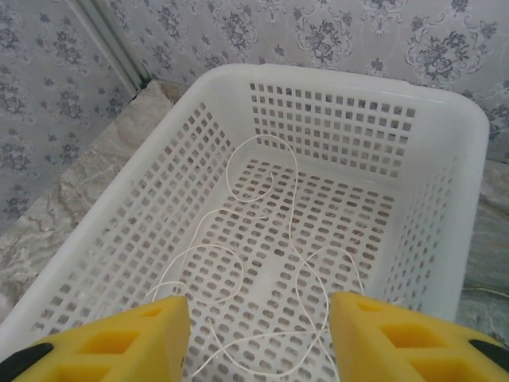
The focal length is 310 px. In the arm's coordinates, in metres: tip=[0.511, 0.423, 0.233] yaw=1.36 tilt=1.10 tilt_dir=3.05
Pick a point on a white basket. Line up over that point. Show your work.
White basket: at (390, 150)
Going straight down, the gripper lands at: (313, 377)
Offset right in the picture ≈ 0.099 m
Offset up in the picture ≈ 0.181 m
Picture right, in the arm's axes = (cos(yaw), sin(yaw)) = (cos(1.36), sin(1.36)) = (0.209, 0.978)
Picture up, in the arm's axes = (-sin(yaw), cos(yaw)) = (-0.978, 0.209)
Move = offset right · picture right + offset up · picture up = 0.099 · (0.209, 0.978) + 0.181 · (-0.978, 0.209) = (-0.156, 0.135) m
Goal = tip + move = (0.511, 0.423) + (-0.156, 0.135) = (0.355, 0.558) m
Length of the move = √((-0.156)² + 0.135²) = 0.206 m
Lined up already (within 0.02 m)? 0.206 ≥ 0.02, so no
